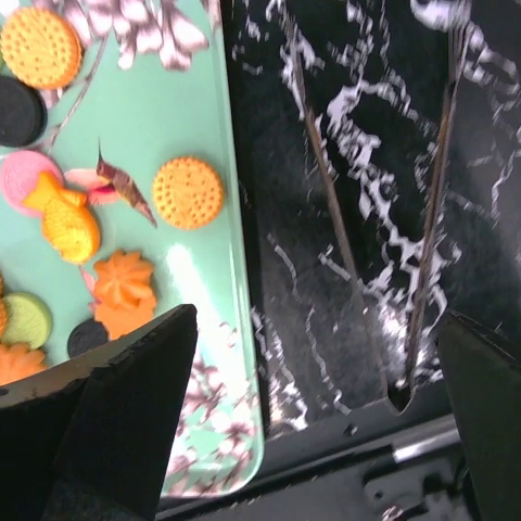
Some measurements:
how much do we shift the wrist sideways to center the fingers on the tray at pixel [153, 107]
A. right: 10.7cm B. left: 10.7cm
=> B.
Measured only along the gripper's pointing direction, how far away from the fingertips is the pink cookie?
A. 3.8cm B. 15.6cm C. 7.7cm D. 1.9cm
=> B.
Work out how far left or right the pink cookie is from the claw.
A. right: 20.1cm B. left: 20.1cm
=> B.
How much more must the gripper move forward for its fingers to be level with the tray?
A. 34.7cm B. 18.1cm C. 66.3cm
=> B.
